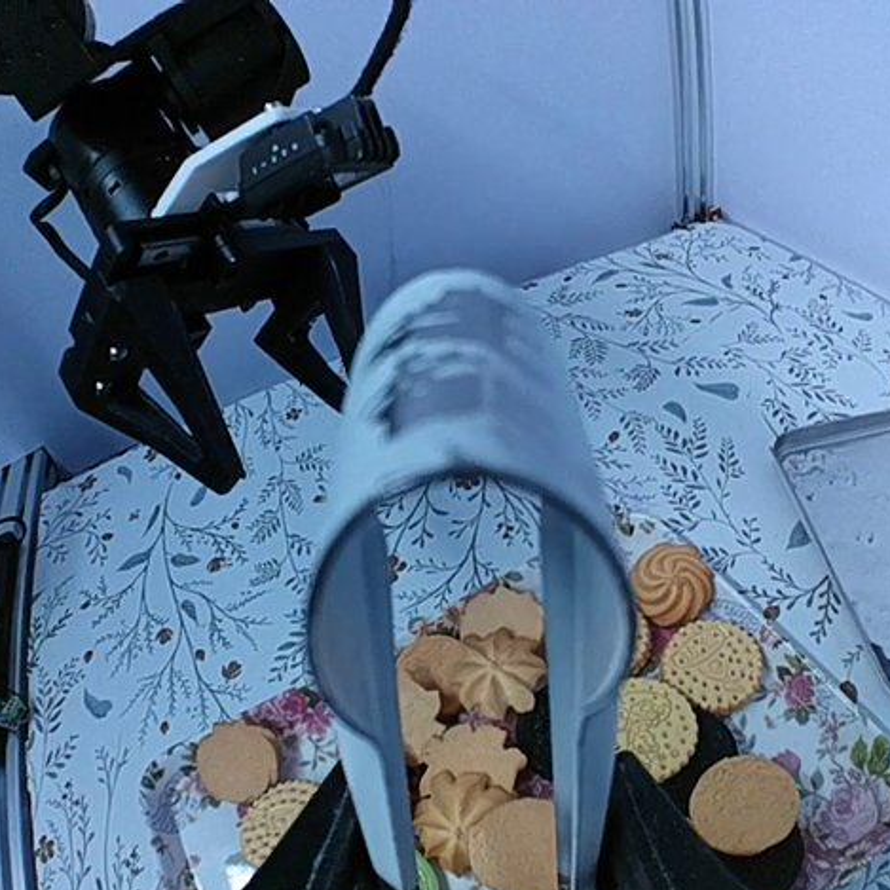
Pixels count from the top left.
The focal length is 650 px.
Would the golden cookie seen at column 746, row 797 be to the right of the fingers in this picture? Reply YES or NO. YES
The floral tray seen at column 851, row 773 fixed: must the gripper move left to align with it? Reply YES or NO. NO
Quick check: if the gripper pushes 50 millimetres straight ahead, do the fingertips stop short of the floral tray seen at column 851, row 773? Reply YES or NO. YES
